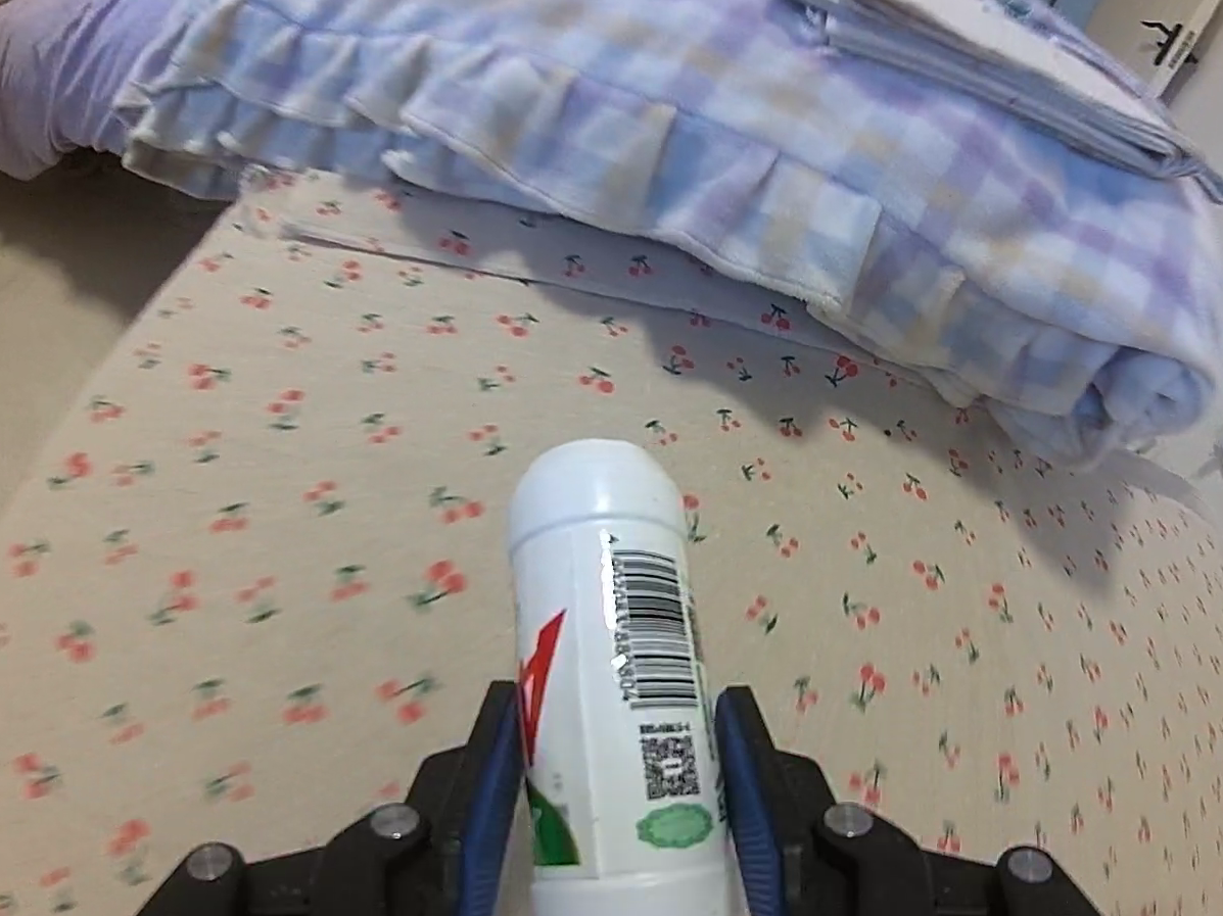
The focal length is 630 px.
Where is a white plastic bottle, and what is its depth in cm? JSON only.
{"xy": [636, 874], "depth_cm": 8.8}
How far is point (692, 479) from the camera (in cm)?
23.3
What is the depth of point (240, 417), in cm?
19.4
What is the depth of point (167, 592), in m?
0.159
